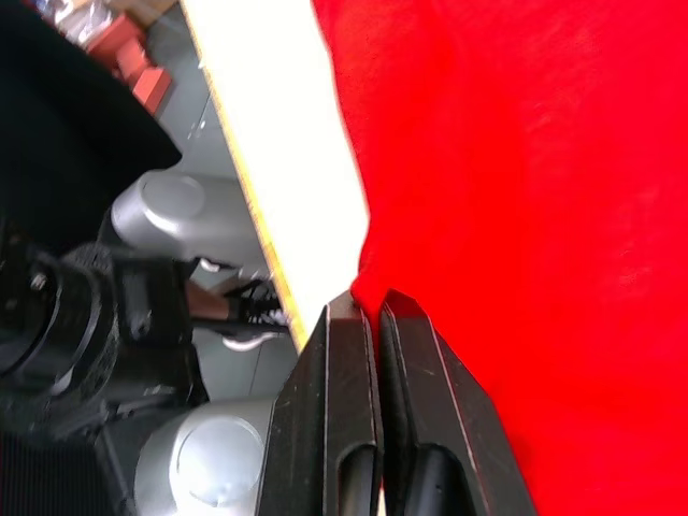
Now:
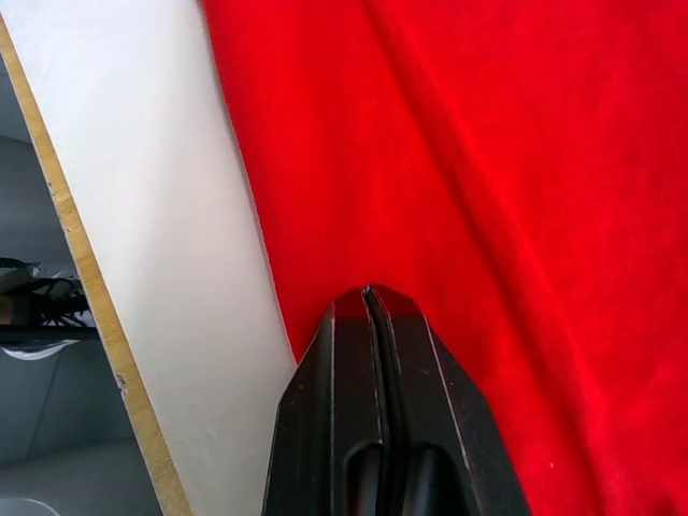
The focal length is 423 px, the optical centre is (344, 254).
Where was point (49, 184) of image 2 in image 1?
[253, 210]
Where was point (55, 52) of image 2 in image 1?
[255, 128]
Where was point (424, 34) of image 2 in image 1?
[483, 85]
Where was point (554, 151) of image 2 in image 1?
[586, 161]
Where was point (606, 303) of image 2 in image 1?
[617, 278]
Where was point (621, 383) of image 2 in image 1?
[619, 337]
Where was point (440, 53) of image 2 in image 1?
[495, 96]
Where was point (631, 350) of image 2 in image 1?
[633, 314]
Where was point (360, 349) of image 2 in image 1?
on the gripper
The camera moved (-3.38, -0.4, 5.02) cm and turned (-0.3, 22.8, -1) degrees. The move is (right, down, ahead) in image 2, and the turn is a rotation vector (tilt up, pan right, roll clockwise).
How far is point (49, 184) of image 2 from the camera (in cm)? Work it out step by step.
In image 1: (253, 210)
Lens distortion: small
With the camera's turn undone = (253, 210) rotated by (0.3, -22.8, 1) degrees = (49, 195)
Parallax in y = 195 − 184 = 11 px
Pixels from centre = 195 − 254 = -59 px
Depth = (focal length × move down − pixels from centre × move ahead) ÷ parallax = (423 × (-0.4) − (-59) × 5.02) ÷ 11 = (-169.2 − (-296.18)) ÷ 11 = 126.98 ÷ 11 = 11.5 cm
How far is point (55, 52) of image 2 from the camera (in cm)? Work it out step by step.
In image 1: (255, 128)
Lens distortion: small
With the camera's turn undone = (255, 128) rotated by (0.3, -22.8, 1) degrees = (54, 98)
Parallax in y = 98 − 52 = 46 px
Pixels from centre = 98 − 254 = -156 px
Depth = (focal length × move down − pixels from centre × move ahead) ÷ parallax = (423 × (-0.4) − (-156) × 5.02) ÷ 46 = (-169.2 − (-783.12)) ÷ 46 = 613.92 ÷ 46 = 13.3 cm
